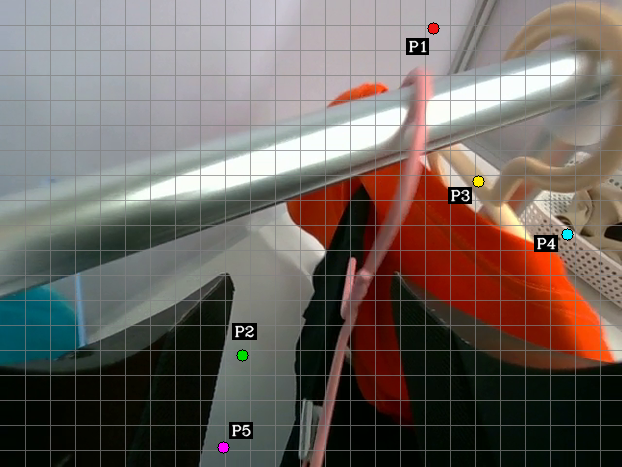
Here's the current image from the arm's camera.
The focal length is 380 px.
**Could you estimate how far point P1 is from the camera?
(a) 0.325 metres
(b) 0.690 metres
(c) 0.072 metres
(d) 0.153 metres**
(b) 0.690 metres

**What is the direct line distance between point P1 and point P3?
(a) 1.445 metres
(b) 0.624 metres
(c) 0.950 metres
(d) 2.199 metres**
(b) 0.624 metres

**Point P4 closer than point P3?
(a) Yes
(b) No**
(b) No

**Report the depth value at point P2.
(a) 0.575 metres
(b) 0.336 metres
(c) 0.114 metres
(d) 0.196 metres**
(a) 0.575 metres

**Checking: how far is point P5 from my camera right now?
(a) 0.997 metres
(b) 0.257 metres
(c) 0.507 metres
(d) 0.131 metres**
(c) 0.507 metres

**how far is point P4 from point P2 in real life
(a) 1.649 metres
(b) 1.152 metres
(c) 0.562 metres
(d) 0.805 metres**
(c) 0.562 metres

